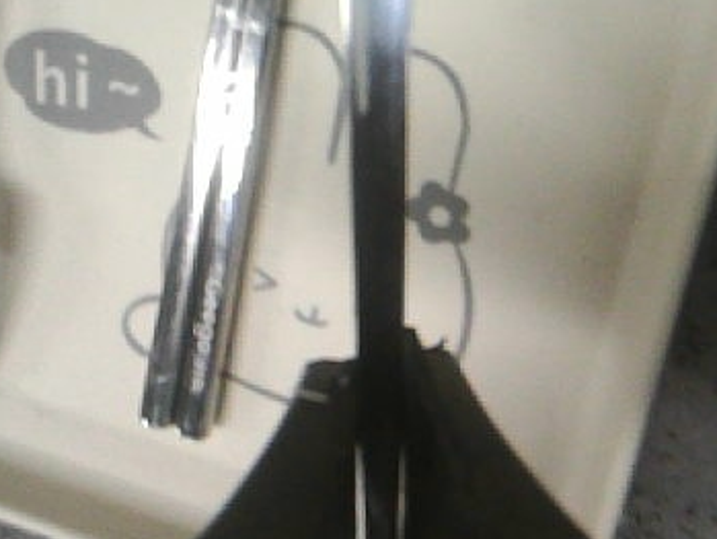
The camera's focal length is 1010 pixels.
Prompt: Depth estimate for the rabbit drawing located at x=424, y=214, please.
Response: 18.2 cm.

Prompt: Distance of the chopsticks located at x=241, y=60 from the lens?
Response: 18.2 cm.

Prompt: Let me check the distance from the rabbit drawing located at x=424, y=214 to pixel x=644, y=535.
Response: 7.1 cm.

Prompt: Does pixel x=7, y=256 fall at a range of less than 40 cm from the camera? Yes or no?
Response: Yes.

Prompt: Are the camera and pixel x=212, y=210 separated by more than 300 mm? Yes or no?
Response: No.

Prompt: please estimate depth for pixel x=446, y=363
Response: 11.3 cm.

